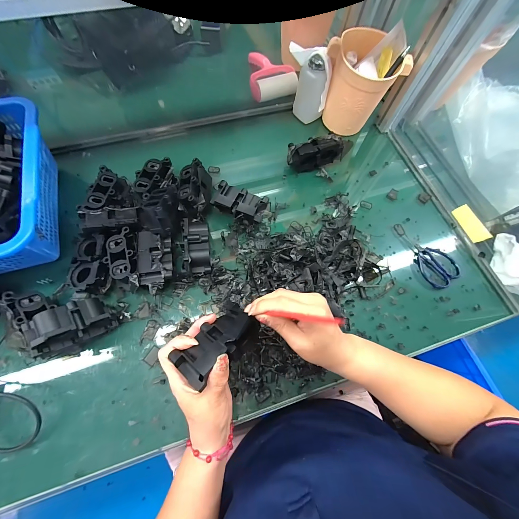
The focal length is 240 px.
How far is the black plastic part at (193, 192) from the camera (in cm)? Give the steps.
Opposite edges: (195, 158), (195, 219)
Physical span ≈ 11.6 cm
Span in pixels = 219 - 158 = 61 px
Distance from the camera = focal length · physical span / span in pixels = 240 · 11.6 / 61 = 45.6 cm
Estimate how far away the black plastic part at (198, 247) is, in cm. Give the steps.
Opposite edges: (195, 220), (198, 275)
Physical span ≈ 9.7 cm
Span in pixels = √((198 - 195)² + (275 - 220)²) = 55 px
Distance from the camera = focal length · physical span / span in pixels = 240 · 9.7 / 55 = 42.3 cm
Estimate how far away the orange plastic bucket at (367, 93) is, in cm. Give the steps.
Opposite edges: (353, 27), (352, 135)
Physical span ≈ 23.0 cm
Span in pixels = √((353 - 352)² + (135 - 27)²) = 108 px
Distance from the camera = focal length · physical span / span in pixels = 240 · 23.0 / 108 = 51.1 cm
